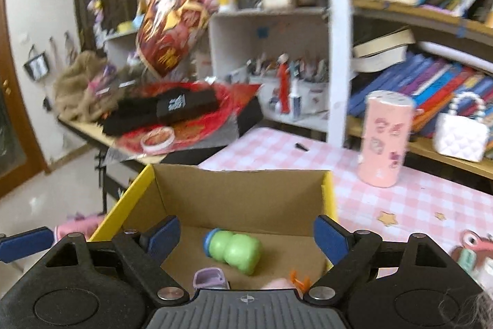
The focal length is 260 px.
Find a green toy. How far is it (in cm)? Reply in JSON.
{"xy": [240, 250], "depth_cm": 29.9}
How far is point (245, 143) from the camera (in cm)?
61.3
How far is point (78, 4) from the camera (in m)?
1.648
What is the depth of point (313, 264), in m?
0.312
